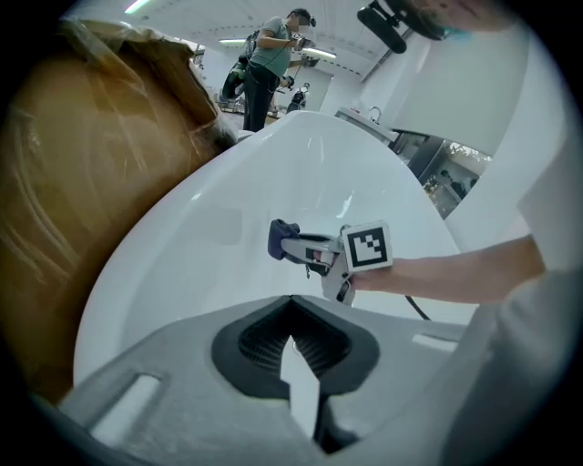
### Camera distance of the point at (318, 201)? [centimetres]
80.4 cm

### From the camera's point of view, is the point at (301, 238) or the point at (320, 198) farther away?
the point at (320, 198)

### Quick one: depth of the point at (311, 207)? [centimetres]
80.2 cm

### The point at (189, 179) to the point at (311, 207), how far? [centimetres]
73.9 cm

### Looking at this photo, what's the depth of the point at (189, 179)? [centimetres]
9.9 cm

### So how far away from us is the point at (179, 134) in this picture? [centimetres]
10.8 cm

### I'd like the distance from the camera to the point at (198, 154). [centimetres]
14.2 cm

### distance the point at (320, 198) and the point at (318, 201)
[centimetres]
2.0 cm

